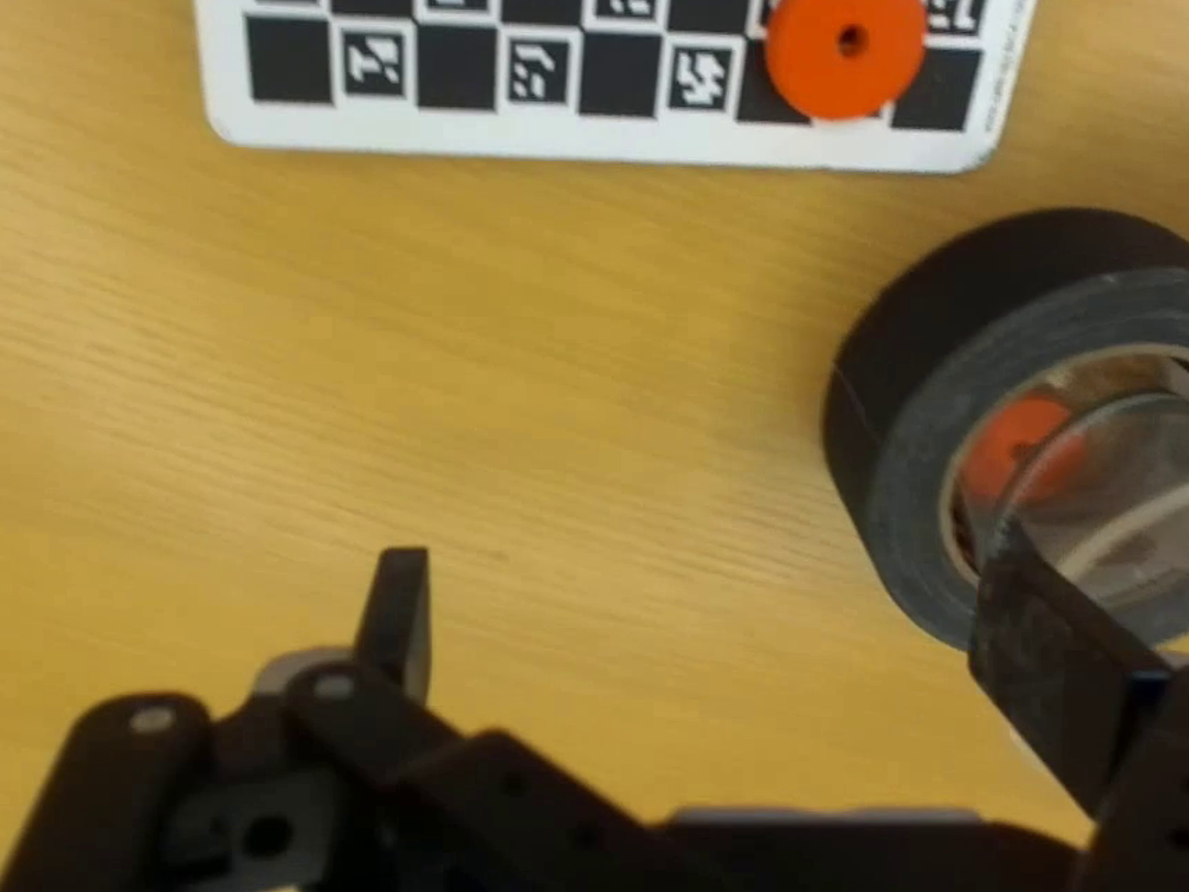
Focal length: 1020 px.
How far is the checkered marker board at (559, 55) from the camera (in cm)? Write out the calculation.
Actual size ≈ 19.9 cm
Edge pixels: (202, 55), (1021, 55)
Apparent size = 1021 - 202 = 819 px
Depth = focal length * actual size / apparent size = 1020 * 19.9 / 819 = 24.8 cm
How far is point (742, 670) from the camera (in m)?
0.361
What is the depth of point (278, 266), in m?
0.289
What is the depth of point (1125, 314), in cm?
24.1
